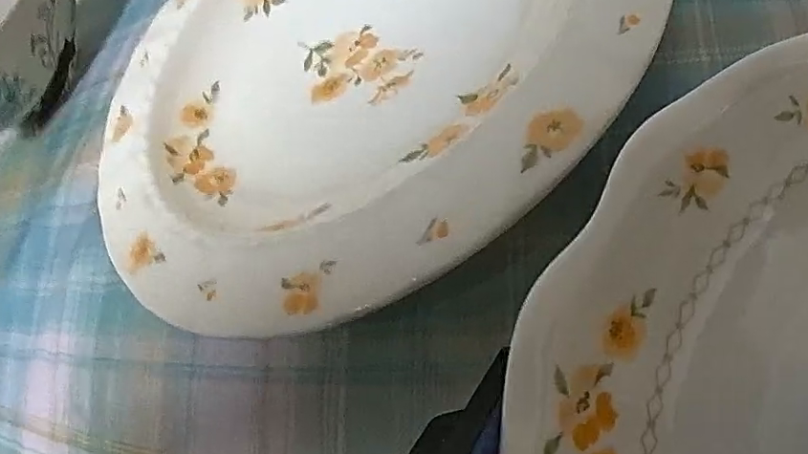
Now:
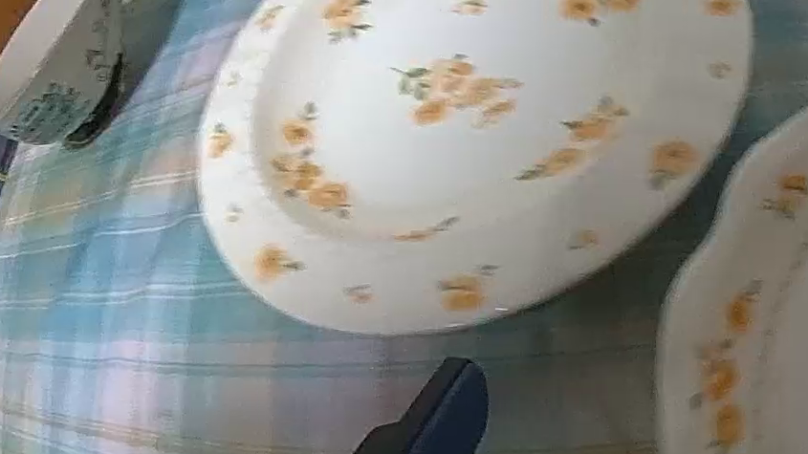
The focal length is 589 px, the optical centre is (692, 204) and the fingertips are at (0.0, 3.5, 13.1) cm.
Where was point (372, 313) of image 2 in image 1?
[216, 311]
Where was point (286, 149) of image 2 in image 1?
[182, 132]
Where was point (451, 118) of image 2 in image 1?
[347, 95]
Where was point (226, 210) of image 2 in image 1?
[114, 197]
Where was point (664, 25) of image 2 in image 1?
out of view
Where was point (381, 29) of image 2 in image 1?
[293, 2]
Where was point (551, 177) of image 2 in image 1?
[429, 157]
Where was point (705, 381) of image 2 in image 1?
[569, 420]
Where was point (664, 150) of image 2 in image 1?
[543, 121]
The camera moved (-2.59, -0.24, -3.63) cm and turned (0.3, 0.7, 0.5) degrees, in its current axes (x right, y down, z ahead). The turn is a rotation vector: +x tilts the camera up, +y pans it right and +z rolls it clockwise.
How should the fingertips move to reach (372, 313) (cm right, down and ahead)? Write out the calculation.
Match in image 1: (216, 311)
Lens distortion: too large to triangulate
Depth by eye ≈ 13.5 cm
Right of the camera ≈ -8.3 cm
Down from the camera ≈ 2.8 cm
Offset = (right, down, depth) − fingertips = (-8.3, 2.8, 13.5) − (0.0, 3.5, 13.1) = (-8.3, -0.7, 0.4) cm
Between the fingers? no
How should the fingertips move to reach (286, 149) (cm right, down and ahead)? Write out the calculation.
Match in image 1: (182, 132)
Lens distortion: too large to triangulate
Depth by eye ≈ 17.5 cm
Right of the camera ≈ -14.7 cm
Down from the camera ≈ -2.0 cm
Offset = (right, down, depth) − fingertips = (-14.7, -2.0, 17.5) − (0.0, 3.5, 13.1) = (-14.7, -5.5, 4.4) cm
Between the fingers? no
